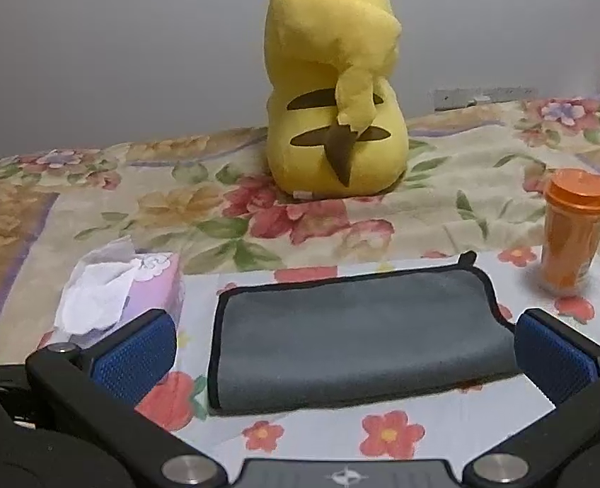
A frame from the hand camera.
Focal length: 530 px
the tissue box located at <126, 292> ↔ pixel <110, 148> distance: 651 millimetres.
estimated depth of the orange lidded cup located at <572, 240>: 513 millimetres.
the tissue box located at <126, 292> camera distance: 514 millimetres.
